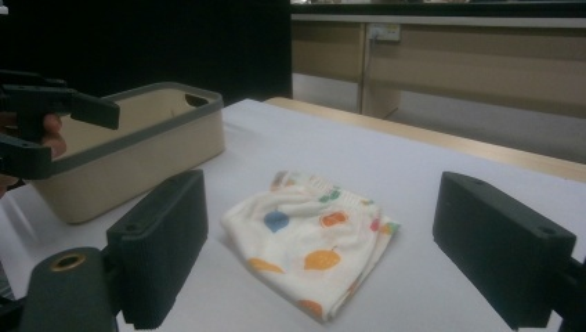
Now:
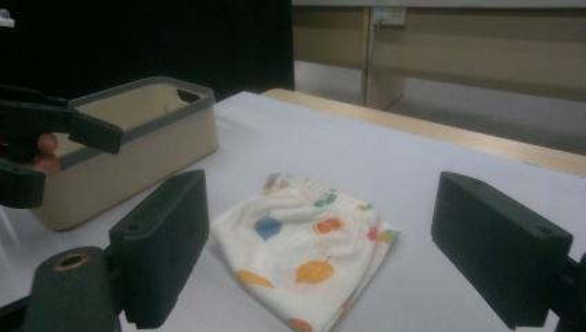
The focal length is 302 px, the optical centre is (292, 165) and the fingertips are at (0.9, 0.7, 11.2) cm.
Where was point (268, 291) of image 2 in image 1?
[279, 276]
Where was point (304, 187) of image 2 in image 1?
[310, 184]
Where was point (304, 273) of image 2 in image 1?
[312, 261]
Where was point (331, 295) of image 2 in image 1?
[338, 279]
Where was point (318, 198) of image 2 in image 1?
[323, 194]
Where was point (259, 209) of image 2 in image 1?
[267, 204]
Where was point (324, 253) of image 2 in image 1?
[330, 243]
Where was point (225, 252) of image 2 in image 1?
[237, 242]
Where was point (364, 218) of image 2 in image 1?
[367, 212]
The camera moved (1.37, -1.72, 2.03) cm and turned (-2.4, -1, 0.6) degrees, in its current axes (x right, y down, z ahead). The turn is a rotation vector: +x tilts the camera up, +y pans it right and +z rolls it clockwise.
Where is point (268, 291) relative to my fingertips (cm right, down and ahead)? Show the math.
In image 1: (279, 276)
Lens distortion: small
With the camera's turn undone = (279, 276) rotated by (2.4, 1, -0.6) degrees = (286, 262)
Parallax in y = 262 − 291 = -29 px
Pixels from centre = 262 − 165 = 97 px
Depth = (focal length × move down − pixels from centre × move ahead) / parallax = (302 × (-1.72) − 97 × 2.03) / (-29) = (-519.44 − 196.91) / (-29) = -716.35 / (-29) = 24.7 cm
Right of the camera = (x − centre x) × depth / focal length = (268 − 292) × 24.7 / 302 = -2.0 cm
Down from the camera = (y − centre y) × depth / focal length = (291 − 165) × 24.7 / 302 = 10.3 cm
Offset = (right, down, depth) − fingertips = (-2.0, 10.3, 24.7) − (0.9, 0.7, 11.2) = (-2.9, 9.6, 13.5) cm
Between the fingers? no
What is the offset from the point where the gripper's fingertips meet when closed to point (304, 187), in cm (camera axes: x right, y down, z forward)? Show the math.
In image 1: (310, 184)
Lens distortion: small
With the camera's turn undone = (310, 184) rotated by (2.4, 1, -0.6) degrees = (315, 171)
Parallax in y = 171 − 187 = -16 px
Pixels from centre = 171 − 165 = 6 px
Depth = (focal length × move down − pixels from centre × move ahead) / parallax = (302 × (-1.72) − 6 × 2.03) / (-16) = (-519.44 − 12.18) / (-16) = -531.62 / (-16) = 33.2 cm
Right of the camera = (x − centre x) × depth / focal length = (304 − 292) × 33.2 / 302 = 1.3 cm
Down from the camera = (y − centre y) × depth / focal length = (187 − 165) × 33.2 / 302 = 2.4 cm
Offset = (right, down, depth) − fingertips = (1.3, 2.4, 33.2) − (0.9, 0.7, 11.2) = (0.4, 1.7, 22.0) cm
Between the fingers? no
